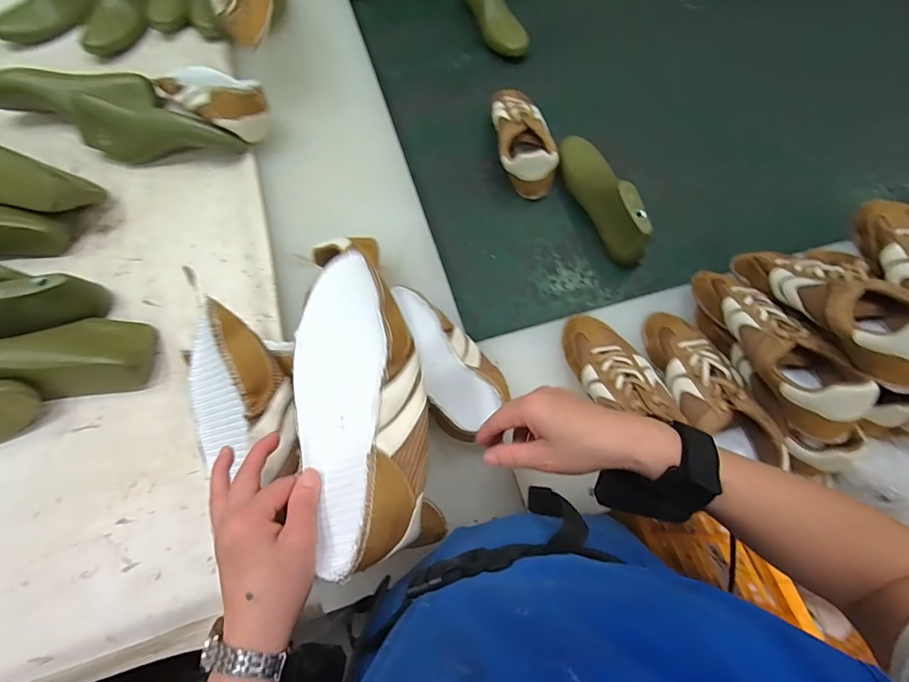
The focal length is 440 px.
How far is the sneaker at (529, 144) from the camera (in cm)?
73.1
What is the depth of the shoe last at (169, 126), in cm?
66.8
